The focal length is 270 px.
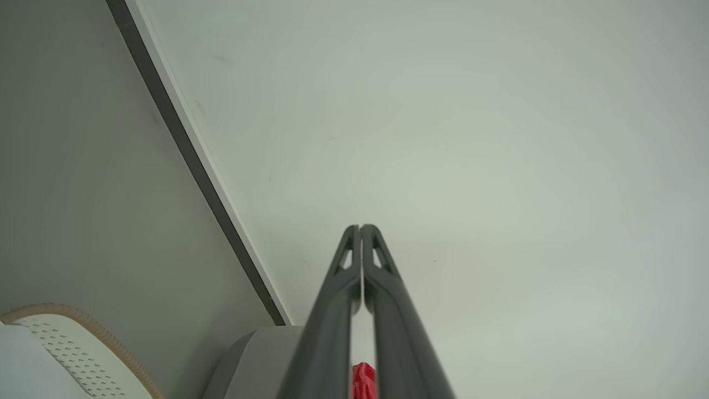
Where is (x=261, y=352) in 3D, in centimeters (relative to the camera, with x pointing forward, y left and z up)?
(64.2, 22.6, -34.1)

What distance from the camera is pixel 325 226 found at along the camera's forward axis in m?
0.76

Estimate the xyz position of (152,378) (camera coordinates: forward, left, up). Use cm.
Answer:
(50.9, 40.0, -33.1)

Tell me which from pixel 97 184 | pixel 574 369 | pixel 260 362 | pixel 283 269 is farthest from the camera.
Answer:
pixel 574 369

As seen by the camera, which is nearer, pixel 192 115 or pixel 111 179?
pixel 111 179

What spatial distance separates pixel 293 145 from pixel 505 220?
0.58 m

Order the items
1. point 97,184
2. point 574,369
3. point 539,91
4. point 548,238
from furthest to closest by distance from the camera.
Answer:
point 574,369 → point 548,238 → point 539,91 → point 97,184

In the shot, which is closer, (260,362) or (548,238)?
(260,362)

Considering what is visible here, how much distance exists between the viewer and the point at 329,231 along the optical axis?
77.0 centimetres

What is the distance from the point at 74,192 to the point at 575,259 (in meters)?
1.16

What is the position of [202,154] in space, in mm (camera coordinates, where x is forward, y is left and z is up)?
(659, 377, 139)

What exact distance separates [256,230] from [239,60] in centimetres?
44.0

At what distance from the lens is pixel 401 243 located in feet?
2.54

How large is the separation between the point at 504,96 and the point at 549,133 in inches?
5.37

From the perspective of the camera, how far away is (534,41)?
1.627 feet

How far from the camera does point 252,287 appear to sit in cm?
91.2

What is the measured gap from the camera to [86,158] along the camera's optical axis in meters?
0.45

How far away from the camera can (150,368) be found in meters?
0.51

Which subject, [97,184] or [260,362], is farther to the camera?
[260,362]

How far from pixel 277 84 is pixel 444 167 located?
0.42 m

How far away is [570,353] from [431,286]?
0.67 m

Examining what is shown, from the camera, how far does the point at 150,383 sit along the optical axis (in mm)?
369

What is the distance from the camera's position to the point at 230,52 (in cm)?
54.5
